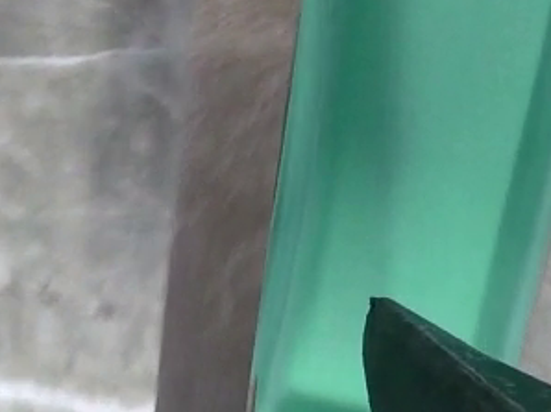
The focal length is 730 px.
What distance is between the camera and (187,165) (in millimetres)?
118

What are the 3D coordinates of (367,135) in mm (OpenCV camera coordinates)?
(24, -18, 196)

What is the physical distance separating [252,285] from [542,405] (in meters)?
0.05

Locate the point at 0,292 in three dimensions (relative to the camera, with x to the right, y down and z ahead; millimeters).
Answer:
(-89, 28, 225)

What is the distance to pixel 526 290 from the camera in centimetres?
19.9

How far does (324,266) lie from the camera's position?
206mm

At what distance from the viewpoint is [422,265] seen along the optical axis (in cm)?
20.2

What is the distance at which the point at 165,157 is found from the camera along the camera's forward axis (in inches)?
8.11

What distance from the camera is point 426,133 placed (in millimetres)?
194

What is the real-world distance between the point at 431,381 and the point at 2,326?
162 millimetres

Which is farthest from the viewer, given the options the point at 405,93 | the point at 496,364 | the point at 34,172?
the point at 34,172

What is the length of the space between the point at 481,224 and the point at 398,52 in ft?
0.16

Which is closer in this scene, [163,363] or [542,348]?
[163,363]

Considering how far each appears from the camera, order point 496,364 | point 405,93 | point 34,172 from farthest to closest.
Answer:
point 34,172 → point 405,93 → point 496,364

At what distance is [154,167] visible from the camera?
207 mm

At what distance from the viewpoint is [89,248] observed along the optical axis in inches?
8.51

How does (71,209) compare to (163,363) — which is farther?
(71,209)

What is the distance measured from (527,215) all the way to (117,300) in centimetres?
11.8

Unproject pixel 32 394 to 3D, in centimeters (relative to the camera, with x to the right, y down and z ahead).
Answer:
(-8.1, 6.3, 23.1)

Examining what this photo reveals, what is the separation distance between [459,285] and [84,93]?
0.386 ft

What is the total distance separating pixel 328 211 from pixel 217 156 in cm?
8.9

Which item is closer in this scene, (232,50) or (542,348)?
(232,50)

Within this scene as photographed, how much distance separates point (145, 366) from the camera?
0.22m
